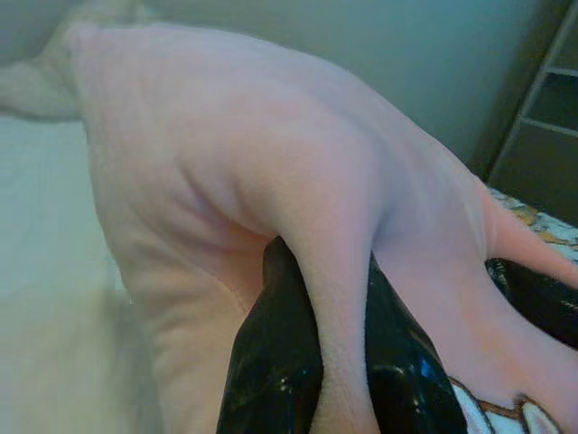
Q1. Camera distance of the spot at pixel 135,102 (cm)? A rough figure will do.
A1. The camera is 15 cm from the spot at pixel 135,102.

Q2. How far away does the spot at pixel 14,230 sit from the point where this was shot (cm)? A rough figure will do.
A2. The depth is 46 cm.

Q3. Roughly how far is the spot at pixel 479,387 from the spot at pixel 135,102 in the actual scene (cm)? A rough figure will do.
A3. Roughly 16 cm in a straight line.

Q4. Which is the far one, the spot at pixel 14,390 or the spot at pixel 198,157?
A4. It's the spot at pixel 14,390.

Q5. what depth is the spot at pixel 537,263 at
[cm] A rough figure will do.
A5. The camera is 16 cm from the spot at pixel 537,263.

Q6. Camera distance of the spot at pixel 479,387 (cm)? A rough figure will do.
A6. About 10 cm from the camera.

